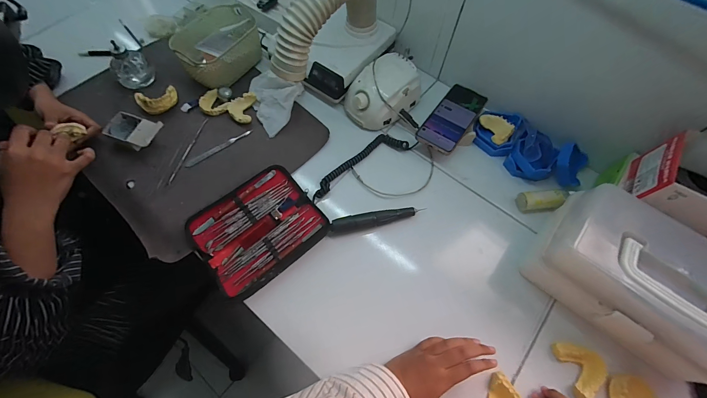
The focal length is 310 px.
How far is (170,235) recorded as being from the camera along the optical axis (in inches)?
20.26

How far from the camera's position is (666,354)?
1.304 ft

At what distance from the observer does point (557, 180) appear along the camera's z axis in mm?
563

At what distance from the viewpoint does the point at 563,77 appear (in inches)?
22.63

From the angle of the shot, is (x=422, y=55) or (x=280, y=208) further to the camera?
(x=422, y=55)

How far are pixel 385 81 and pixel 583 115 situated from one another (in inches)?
15.10

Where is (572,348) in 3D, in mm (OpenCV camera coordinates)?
(314, 214, 437)

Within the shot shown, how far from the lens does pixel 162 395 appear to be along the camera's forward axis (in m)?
1.483

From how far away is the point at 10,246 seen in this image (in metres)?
0.408

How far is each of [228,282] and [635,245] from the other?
56.7 centimetres

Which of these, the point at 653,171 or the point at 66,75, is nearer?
the point at 653,171

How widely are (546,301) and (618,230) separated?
15.0 cm

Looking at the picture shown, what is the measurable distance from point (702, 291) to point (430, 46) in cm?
55.2

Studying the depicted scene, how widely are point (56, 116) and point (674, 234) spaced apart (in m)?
0.972

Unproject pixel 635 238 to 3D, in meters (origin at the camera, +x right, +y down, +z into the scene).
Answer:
(0.367, 0.052, 0.398)

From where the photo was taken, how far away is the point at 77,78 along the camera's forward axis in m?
0.658

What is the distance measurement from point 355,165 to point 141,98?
43.7 centimetres

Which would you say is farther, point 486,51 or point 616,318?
point 486,51

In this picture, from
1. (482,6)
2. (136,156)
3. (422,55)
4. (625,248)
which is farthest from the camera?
(422,55)

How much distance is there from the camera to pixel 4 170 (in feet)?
1.326

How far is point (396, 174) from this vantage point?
58.1 centimetres

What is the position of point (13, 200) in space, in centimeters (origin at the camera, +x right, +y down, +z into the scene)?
(-45.0, 0.2, 40.4)

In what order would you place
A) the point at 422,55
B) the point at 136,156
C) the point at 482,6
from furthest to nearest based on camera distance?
the point at 422,55 > the point at 136,156 > the point at 482,6
